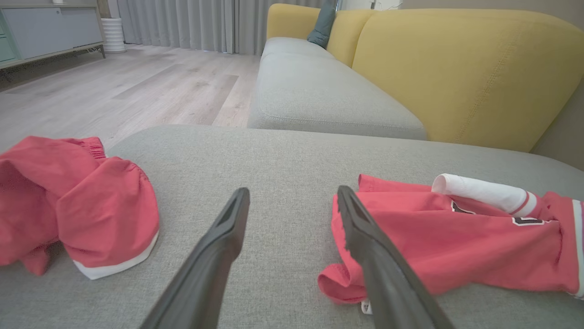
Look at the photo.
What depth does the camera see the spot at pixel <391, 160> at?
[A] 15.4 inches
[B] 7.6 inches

[A] 15.4 inches

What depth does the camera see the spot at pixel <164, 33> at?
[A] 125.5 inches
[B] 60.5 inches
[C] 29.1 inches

[A] 125.5 inches

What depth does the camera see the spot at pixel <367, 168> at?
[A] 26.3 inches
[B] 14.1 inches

[B] 14.1 inches

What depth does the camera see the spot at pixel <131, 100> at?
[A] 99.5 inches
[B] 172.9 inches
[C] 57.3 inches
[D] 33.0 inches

[C] 57.3 inches

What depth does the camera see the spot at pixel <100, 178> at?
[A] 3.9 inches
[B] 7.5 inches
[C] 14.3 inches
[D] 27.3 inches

[B] 7.5 inches

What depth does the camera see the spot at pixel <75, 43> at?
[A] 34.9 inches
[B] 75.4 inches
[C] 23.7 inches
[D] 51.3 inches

[B] 75.4 inches

